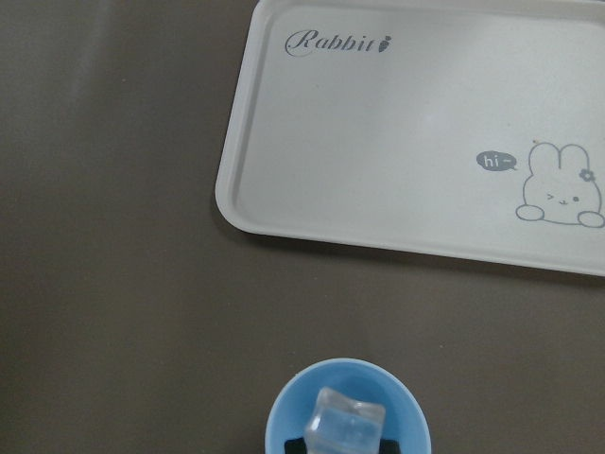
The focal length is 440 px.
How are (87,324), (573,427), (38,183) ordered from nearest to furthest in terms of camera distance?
1. (573,427)
2. (87,324)
3. (38,183)

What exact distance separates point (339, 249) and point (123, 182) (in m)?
0.179

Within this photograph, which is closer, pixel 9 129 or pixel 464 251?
pixel 464 251

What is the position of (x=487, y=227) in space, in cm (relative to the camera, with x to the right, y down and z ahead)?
(13.0, 0.1, 30.9)

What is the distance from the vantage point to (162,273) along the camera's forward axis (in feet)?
1.053

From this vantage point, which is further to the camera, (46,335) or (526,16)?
(526,16)

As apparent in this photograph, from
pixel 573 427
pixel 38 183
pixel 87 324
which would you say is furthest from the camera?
pixel 38 183

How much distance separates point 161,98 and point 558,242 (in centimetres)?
32.4

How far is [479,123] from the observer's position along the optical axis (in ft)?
1.092

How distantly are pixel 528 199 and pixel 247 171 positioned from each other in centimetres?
20.8

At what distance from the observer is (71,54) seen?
0.385m

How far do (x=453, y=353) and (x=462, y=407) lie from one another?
0.033 m

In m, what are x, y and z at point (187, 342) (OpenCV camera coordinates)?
(-0.081, 0.082, 0.305)

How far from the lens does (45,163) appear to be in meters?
0.356

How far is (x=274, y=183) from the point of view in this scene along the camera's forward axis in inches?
13.15

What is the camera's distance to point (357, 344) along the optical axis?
0.967ft

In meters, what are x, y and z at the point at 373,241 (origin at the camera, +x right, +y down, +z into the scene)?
(0.050, 0.011, 0.311)

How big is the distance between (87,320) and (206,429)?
0.384 ft

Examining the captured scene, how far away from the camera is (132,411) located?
29.4 cm

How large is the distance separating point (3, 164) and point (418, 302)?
34.7cm

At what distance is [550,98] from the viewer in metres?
0.333

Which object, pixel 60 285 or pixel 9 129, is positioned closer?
pixel 60 285

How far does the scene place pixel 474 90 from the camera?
341mm
